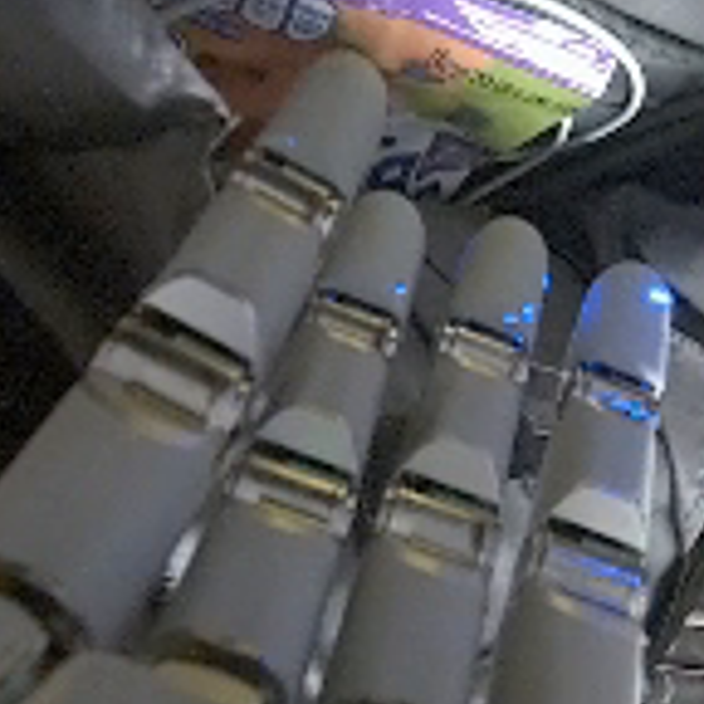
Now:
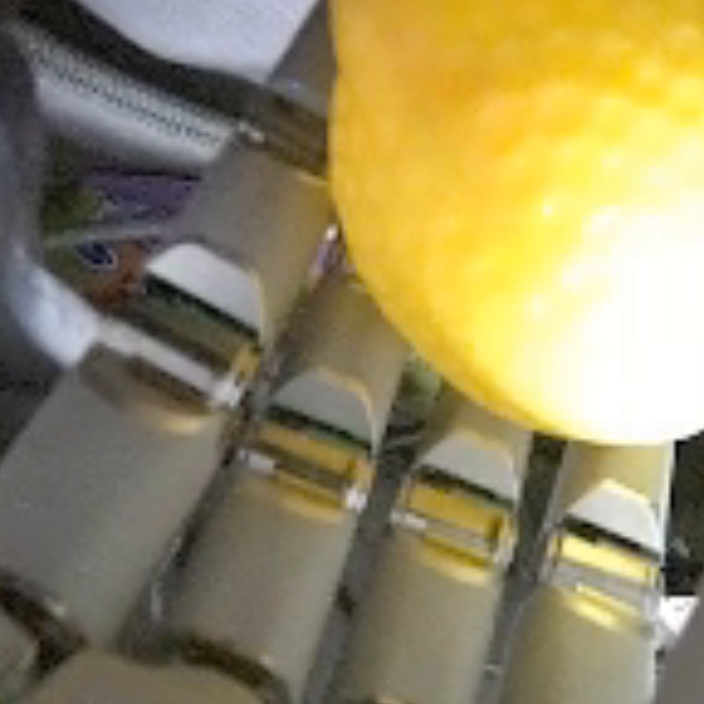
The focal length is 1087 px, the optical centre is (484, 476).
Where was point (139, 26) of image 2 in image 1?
out of view
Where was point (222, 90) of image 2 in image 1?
out of view
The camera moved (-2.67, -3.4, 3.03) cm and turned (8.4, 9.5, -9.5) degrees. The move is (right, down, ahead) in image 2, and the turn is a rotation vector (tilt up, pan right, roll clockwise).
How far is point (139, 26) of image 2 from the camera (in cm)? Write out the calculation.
Same point in image 1: out of view, so can't triangulate
Estimated depth ≈ 19.3 cm
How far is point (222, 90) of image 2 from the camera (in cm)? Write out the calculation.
Same point in image 1: out of view, so can't triangulate
Estimated depth ≈ 20.8 cm
